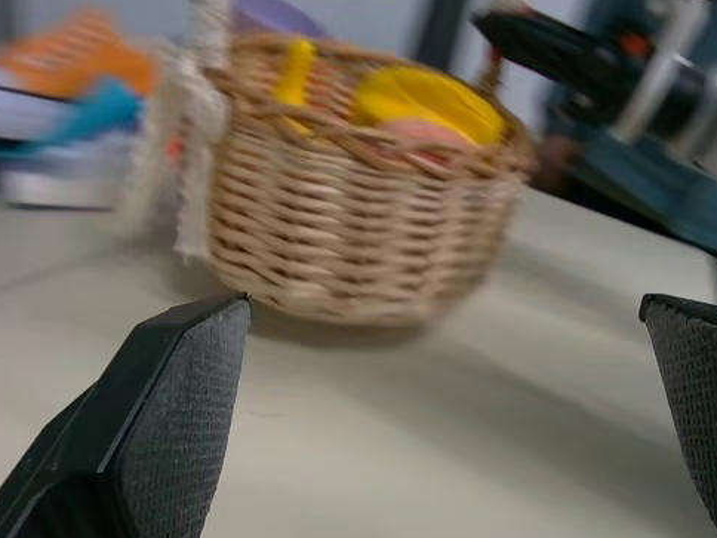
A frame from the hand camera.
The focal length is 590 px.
Looking at this photo, what's the depth of pixel (28,89)?
(A) 7.5 inches
(B) 3.8 inches
(C) 14.8 inches
(D) 1.9 inches
C
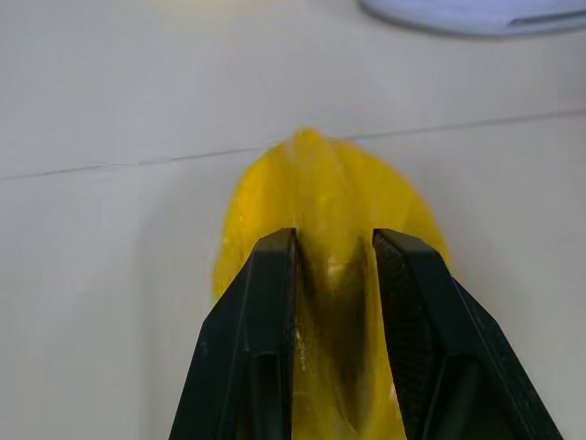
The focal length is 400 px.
Looking at this photo, what's the depth of pixel (513,17)?
(A) 5.0 inches
(B) 9.3 inches
(C) 17.6 inches
B
